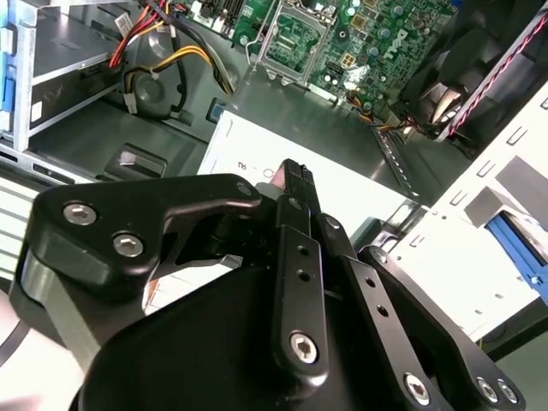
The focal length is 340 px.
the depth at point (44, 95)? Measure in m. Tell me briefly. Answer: 0.218 metres from the camera.
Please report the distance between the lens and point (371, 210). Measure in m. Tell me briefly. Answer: Close to 0.227 metres.
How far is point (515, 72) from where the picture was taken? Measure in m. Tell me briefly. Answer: Looks like 0.172 metres.
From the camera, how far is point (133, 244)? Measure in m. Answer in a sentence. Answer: It's roughly 0.072 metres from the lens.
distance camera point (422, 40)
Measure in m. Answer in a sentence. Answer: I'd estimate 0.294 metres.
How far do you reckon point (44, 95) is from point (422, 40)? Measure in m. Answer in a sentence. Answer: It comes to 0.299 metres.
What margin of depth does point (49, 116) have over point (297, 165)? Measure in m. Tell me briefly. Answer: 0.067 metres, approximately.
